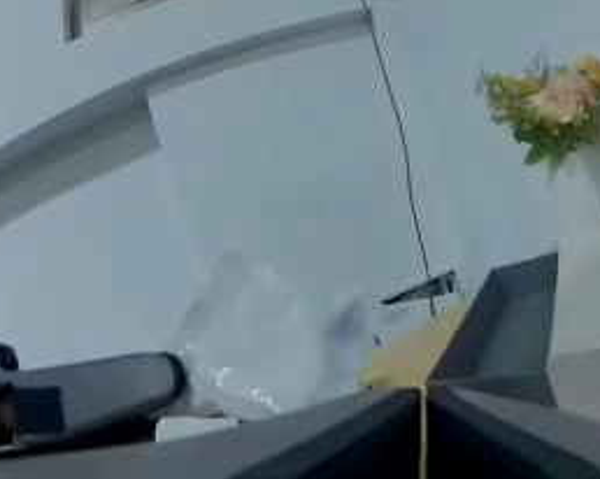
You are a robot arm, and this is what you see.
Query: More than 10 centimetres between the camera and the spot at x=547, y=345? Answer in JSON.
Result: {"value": true}
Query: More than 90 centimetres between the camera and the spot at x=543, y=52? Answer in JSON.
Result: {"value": false}
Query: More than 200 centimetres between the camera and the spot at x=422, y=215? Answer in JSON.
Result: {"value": false}
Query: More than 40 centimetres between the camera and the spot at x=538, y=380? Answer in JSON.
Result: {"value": false}
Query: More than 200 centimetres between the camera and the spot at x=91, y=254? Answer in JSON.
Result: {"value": false}
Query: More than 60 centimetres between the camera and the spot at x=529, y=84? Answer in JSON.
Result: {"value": false}
